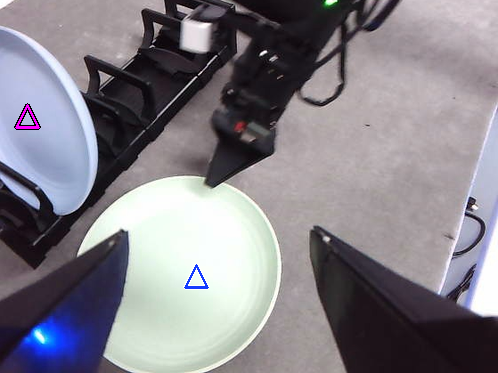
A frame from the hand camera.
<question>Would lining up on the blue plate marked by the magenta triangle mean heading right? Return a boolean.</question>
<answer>false</answer>
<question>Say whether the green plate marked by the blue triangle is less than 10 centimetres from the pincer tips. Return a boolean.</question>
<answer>false</answer>
